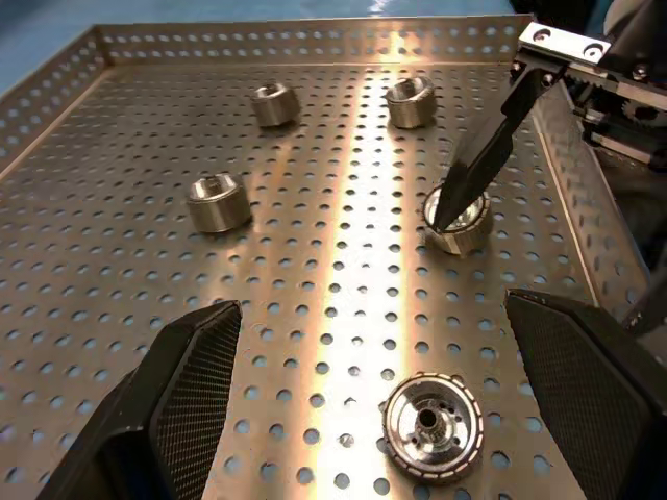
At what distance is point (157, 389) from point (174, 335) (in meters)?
0.015

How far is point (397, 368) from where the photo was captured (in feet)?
0.640

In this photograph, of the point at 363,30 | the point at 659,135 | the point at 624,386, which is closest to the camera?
the point at 624,386

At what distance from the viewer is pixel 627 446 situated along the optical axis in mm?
62

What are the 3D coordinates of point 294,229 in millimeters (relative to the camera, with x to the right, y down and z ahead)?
(-24, -15, 257)

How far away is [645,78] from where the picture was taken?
0.493ft

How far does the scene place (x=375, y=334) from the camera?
0.207m

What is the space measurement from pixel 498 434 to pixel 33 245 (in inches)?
11.60

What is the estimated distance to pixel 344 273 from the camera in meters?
0.232

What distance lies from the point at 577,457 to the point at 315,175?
23.8 cm

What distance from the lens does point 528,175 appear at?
269 millimetres

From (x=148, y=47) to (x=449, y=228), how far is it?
0.363 metres

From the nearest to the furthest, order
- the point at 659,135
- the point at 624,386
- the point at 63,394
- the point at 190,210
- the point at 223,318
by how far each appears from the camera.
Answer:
the point at 624,386 < the point at 223,318 < the point at 659,135 < the point at 63,394 < the point at 190,210

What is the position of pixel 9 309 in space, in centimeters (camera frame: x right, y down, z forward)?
(-18.8, 3.3, 23.6)

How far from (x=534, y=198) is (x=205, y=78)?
312 millimetres

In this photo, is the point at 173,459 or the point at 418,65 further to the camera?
the point at 418,65

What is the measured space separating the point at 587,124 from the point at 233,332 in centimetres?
18.1

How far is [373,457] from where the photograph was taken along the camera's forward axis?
0.171 meters

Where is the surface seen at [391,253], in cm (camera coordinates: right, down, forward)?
(3.4, 0.0, 23.8)

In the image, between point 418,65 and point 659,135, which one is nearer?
point 659,135

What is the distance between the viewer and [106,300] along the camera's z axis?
0.234m

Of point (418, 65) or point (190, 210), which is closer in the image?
point (190, 210)

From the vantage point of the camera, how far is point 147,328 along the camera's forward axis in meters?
0.220
